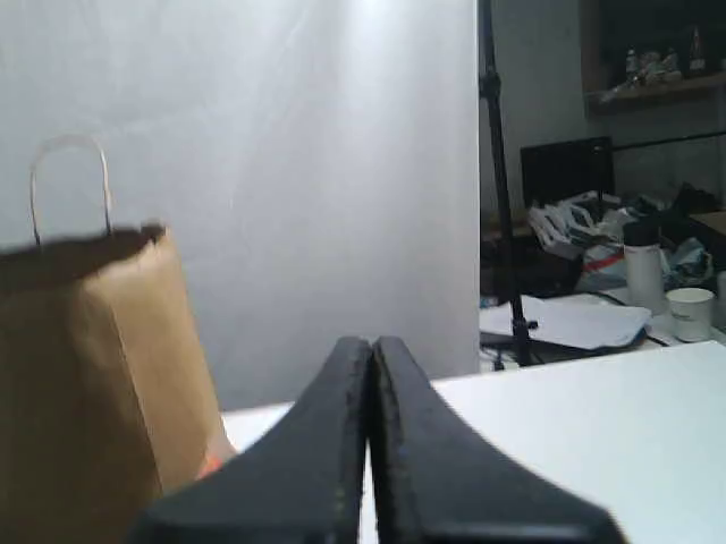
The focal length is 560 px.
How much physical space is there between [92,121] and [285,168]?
1.064 feet

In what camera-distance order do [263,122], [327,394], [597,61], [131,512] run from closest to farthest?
[327,394], [131,512], [263,122], [597,61]

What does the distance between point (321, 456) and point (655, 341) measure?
109.8 cm

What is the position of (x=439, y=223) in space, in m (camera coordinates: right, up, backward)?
(0.140, 0.045, -1.004)

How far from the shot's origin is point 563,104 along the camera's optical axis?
3311mm

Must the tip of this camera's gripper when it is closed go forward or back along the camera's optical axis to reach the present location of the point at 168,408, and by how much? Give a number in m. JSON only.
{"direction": "forward", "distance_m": 0.270}

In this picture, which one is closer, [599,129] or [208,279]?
[208,279]

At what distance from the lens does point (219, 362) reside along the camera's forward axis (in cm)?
106.5

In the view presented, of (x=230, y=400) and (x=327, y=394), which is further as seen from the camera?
(x=230, y=400)

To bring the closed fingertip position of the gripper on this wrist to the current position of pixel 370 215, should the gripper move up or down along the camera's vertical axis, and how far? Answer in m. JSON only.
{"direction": "up", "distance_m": 0.093}

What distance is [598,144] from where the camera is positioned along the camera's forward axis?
333.1 centimetres

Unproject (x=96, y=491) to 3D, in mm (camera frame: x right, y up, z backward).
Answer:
(-165, -151, -351)

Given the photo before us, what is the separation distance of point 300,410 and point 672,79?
3.798 m

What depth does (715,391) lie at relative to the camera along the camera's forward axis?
572mm

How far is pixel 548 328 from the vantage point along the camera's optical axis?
3.430 ft

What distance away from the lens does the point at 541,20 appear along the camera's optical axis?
3286mm

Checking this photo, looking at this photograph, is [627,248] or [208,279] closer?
[208,279]

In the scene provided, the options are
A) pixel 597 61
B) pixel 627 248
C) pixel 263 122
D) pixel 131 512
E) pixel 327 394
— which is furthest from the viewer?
pixel 597 61

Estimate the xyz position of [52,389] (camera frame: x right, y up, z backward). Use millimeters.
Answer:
(-180, -82, -328)

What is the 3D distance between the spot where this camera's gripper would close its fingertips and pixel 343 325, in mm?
941

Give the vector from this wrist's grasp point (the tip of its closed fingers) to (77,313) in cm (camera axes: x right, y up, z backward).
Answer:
(-16.4, -0.3, -20.2)

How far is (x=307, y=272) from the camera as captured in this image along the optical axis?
1.035 metres

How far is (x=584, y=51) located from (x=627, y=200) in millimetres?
904

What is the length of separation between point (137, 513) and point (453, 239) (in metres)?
0.735

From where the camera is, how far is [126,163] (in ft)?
3.191

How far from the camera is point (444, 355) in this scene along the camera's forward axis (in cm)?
105.0

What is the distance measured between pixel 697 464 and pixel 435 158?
2.085ft
